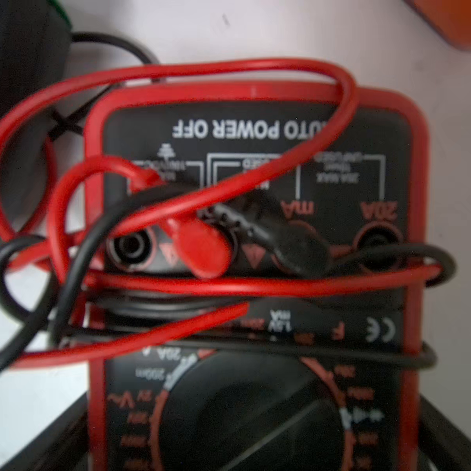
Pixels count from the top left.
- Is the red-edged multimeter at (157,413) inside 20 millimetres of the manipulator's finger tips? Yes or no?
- no
